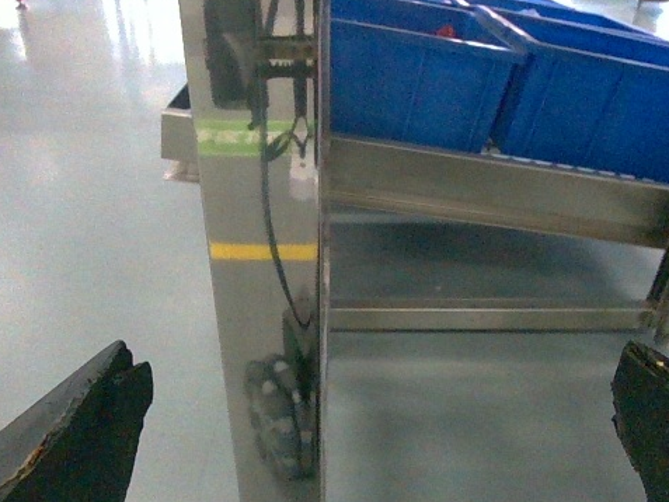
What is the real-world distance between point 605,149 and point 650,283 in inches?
14.48

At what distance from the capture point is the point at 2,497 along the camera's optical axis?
0.06 metres

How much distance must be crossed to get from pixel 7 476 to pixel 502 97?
87.9 centimetres

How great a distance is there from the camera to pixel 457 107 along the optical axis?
83.1 cm

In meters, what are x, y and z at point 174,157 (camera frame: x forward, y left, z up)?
(0.806, 0.231, 0.135)

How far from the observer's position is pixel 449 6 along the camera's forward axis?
1074 millimetres

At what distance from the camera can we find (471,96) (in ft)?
2.70

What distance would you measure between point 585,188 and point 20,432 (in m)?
0.89

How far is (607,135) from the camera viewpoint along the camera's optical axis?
0.87 metres

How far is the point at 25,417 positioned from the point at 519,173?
829 millimetres

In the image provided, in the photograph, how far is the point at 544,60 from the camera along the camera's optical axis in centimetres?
79.8

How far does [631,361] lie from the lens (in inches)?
3.78

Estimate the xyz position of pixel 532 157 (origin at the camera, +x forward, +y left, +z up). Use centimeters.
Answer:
(88.2, -30.8, 14.7)

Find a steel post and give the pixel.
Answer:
(246, 241)

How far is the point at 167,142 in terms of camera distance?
0.79 m
